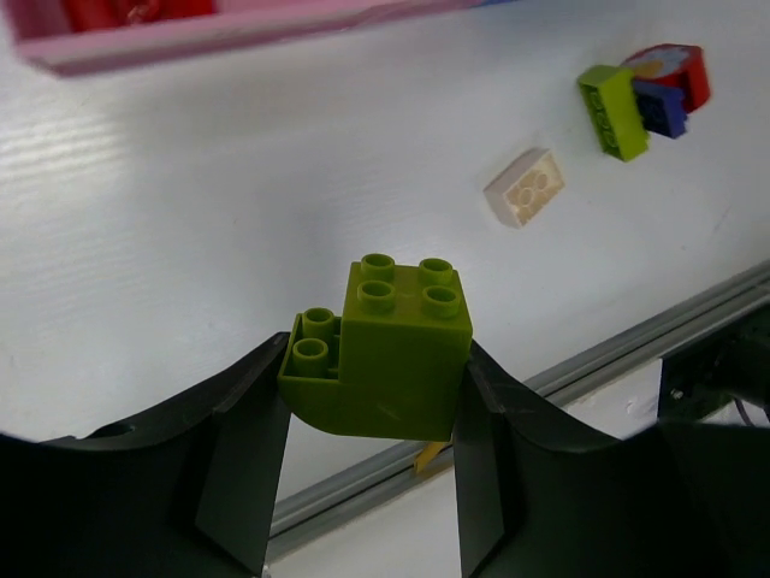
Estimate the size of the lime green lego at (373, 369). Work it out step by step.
Actual span ≈ 5.1 cm
Edges: (366, 436), (386, 256)
Span in the image = sqrt((386 - 366)^2 + (436 - 256)^2) = 181 px
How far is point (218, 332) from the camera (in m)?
0.28
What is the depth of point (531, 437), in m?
0.07
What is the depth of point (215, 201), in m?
0.26
